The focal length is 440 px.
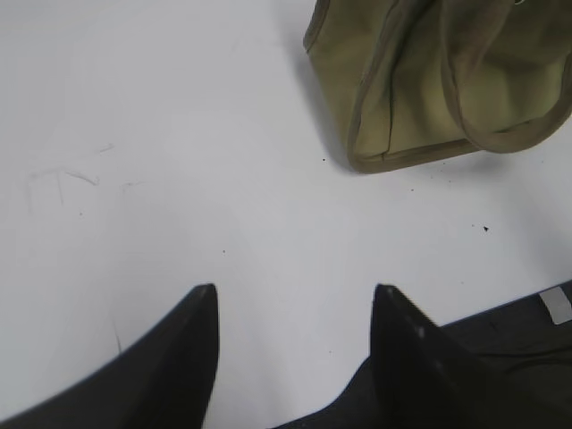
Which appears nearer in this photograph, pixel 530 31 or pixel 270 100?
pixel 530 31

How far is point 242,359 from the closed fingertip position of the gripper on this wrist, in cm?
21.8

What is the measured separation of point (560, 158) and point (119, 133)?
410mm

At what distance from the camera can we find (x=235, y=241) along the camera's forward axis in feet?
1.185

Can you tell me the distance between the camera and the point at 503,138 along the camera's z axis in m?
0.380

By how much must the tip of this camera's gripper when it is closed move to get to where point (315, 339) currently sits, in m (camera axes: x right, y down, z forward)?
(0.020, 0.068, 0.208)

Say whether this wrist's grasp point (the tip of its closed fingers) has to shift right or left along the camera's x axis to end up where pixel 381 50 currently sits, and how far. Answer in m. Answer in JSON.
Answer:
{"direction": "right", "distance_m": 0.063}

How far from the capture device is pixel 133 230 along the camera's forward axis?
1.190ft

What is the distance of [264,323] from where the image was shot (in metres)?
0.332

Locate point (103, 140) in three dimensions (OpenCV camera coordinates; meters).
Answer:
(-0.166, -0.054, 0.402)

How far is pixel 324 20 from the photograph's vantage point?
1.222 feet

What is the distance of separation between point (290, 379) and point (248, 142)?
0.207 metres

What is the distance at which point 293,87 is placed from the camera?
440 millimetres

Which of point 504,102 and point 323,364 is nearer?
point 323,364

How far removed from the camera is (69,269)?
13.60 inches

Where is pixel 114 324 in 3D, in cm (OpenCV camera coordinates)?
(-12.6, 9.2, 32.8)

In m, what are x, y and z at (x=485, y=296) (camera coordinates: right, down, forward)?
(0.158, 0.076, 0.349)

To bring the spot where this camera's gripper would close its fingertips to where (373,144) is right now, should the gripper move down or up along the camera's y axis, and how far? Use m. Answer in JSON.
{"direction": "up", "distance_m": 0.082}

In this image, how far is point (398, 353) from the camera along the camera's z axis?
9.6 cm

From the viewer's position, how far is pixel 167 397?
0.074 metres

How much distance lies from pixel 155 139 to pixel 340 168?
171mm

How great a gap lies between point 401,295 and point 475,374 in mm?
34

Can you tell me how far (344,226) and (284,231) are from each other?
51mm

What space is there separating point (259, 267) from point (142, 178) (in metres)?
0.132
